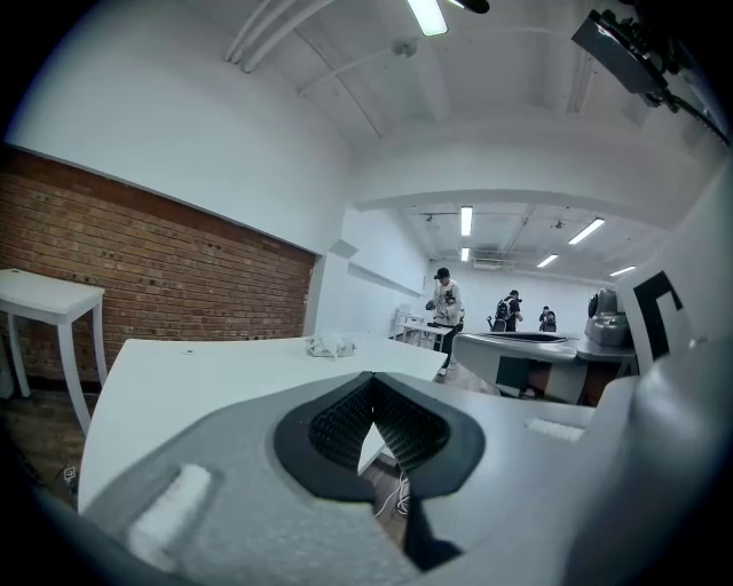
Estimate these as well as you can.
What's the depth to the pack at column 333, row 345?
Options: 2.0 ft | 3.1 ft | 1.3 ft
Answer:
2.0 ft
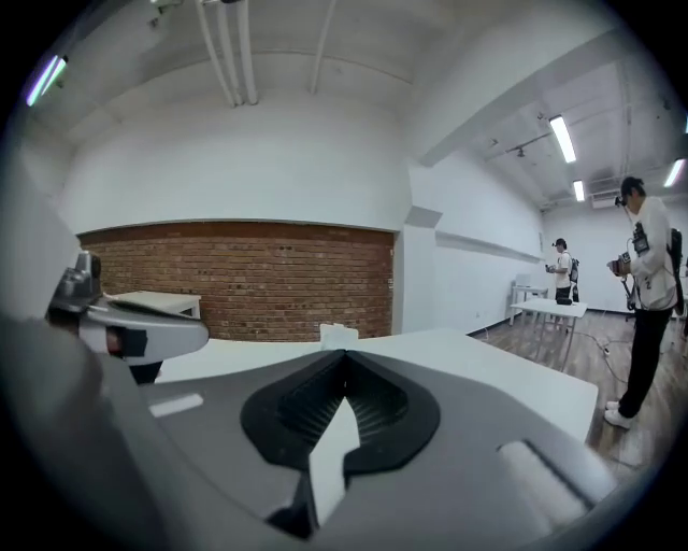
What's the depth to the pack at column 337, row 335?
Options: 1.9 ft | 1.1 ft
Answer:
1.1 ft
